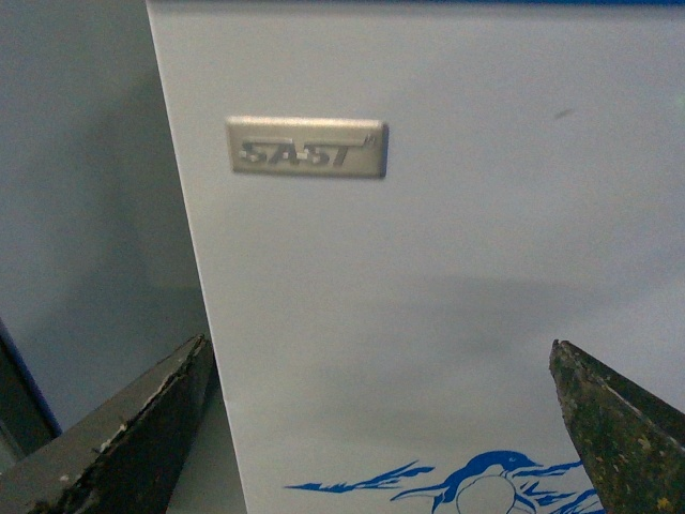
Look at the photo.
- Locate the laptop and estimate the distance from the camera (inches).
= not in this picture
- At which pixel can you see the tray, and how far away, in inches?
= tray not found
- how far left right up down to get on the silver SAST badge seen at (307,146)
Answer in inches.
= left by 0.9 and up by 0.8
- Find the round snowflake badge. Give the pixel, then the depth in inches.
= round snowflake badge not visible
